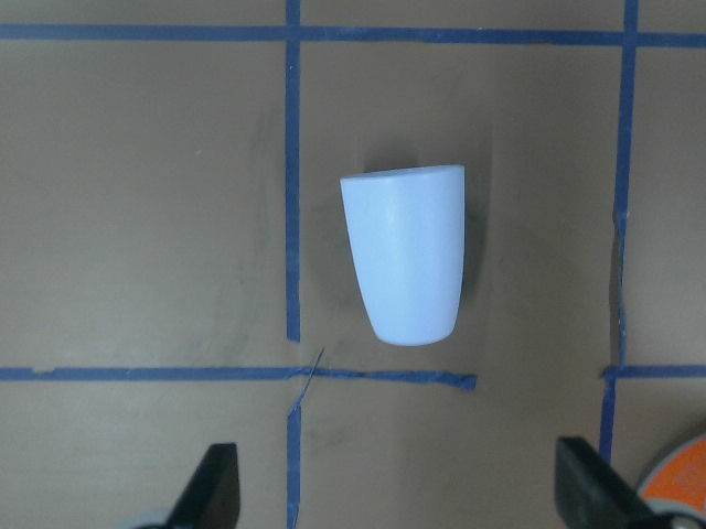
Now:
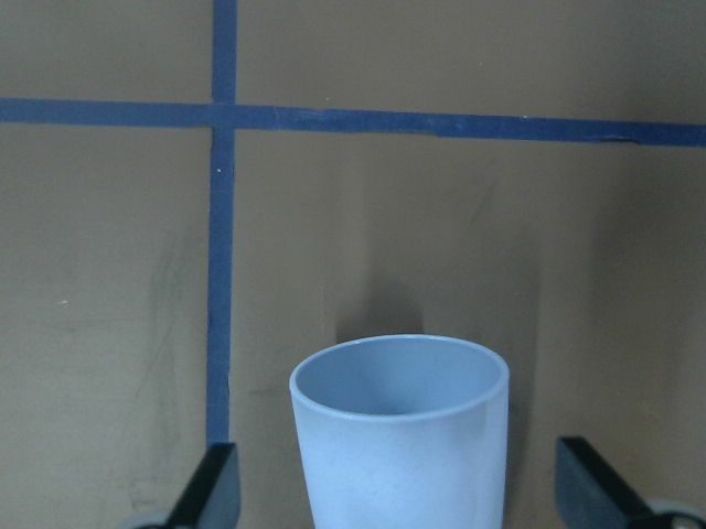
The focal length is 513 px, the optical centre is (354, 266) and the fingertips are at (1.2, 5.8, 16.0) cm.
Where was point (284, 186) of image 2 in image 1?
[330, 77]
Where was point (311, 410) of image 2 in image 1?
[355, 187]
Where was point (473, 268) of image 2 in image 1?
[449, 127]
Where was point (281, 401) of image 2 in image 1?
[332, 214]
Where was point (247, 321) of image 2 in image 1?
[309, 163]
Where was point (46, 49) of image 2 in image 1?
out of view
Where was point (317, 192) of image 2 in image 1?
[351, 80]
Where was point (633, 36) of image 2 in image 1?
out of view
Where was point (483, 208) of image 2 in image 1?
[454, 88]
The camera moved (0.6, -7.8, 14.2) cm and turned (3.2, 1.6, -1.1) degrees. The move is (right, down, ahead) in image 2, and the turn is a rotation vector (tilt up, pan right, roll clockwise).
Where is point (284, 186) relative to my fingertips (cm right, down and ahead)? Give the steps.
Match in image 1: (330, 77)
Lens distortion: small
With the camera's turn undone = (330, 77) rotated by (-3.2, -1.6, 1.1) degrees = (320, 108)
Disparity in y = 108 - 186 = -78 px
Pixels from centre = 108 - 266 = -158 px
Depth = (focal length × move down - pixels from centre × move ahead) / disparity = (513 × (-7.8) - (-158) × 14.2) / (-78) = (-4001.4 - (-2243.6)) / (-78) = -1757.8 / (-78) = 22.5 cm
Right of the camera = (x - centre x) × depth / focal length = (284 - 354) × 22.5 / 513 = -3.1 cm
Down from the camera = (y - centre y) × depth / focal length = (186 - 266) × 22.5 / 513 = -3.5 cm
From the fingertips = (right, down, depth) - fingertips = (-3.1, -3.5, 22.5) - (1.2, 5.8, 16.0) = (-4.3, -9.3, 6.5) cm
Between the fingers? no
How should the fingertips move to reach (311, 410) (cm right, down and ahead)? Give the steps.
Match in image 1: (355, 187)
Lens distortion: small
With the camera's turn undone = (355, 187) rotated by (-3.2, -1.6, 1.1) degrees = (342, 216)
Disparity in y = 216 - 410 = -194 px
Pixels from centre = 216 - 266 = -50 px
Depth = (focal length × move down - pixels from centre × move ahead) / disparity = (513 × (-7.8) - (-50) × 14.2) / (-194) = (-4001.4 - (-710)) / (-194) = -3291.4 / (-194) = 17.0 cm
Right of the camera = (x - centre x) × depth / focal length = (311 - 354) × 17.0 / 513 = -1.4 cm
Down from the camera = (y - centre y) × depth / focal length = (410 - 266) × 17.0 / 513 = 4.8 cm
From the fingertips = (right, down, depth) - fingertips = (-1.4, 4.8, 17.0) - (1.2, 5.8, 16.0) = (-2.6, -1.0, 1.0) cm
Between the fingers? maybe
